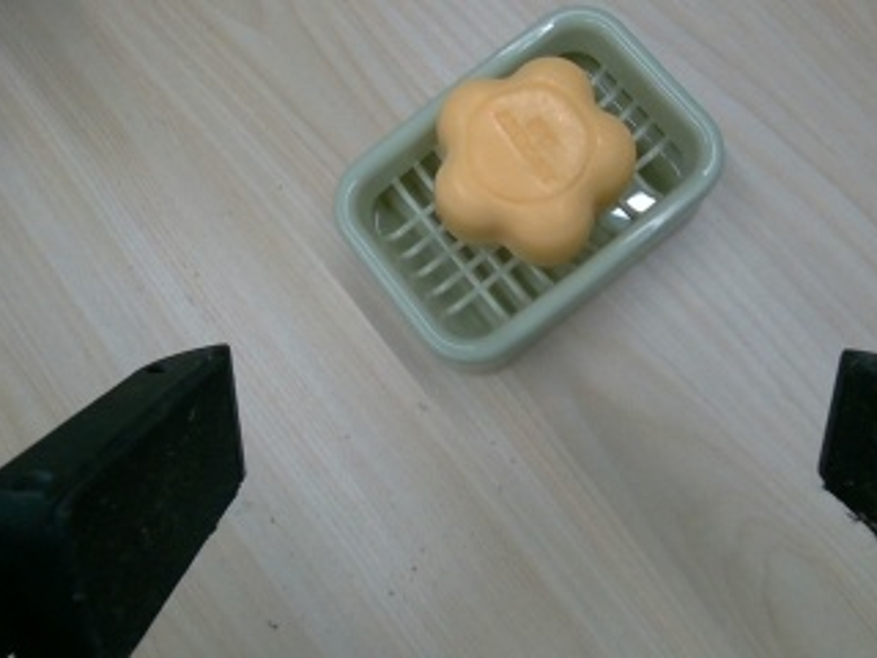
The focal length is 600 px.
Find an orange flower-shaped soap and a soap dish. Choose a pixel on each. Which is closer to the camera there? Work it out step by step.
Orange flower-shaped soap: at (535, 171), depth: about 18.1 cm
Soap dish: at (483, 302), depth: about 21.3 cm
Compare the depths: 18.1 < 21.3
Answer: orange flower-shaped soap
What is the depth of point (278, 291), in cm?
23.6
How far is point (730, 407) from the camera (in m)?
0.216
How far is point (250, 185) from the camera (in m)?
0.243
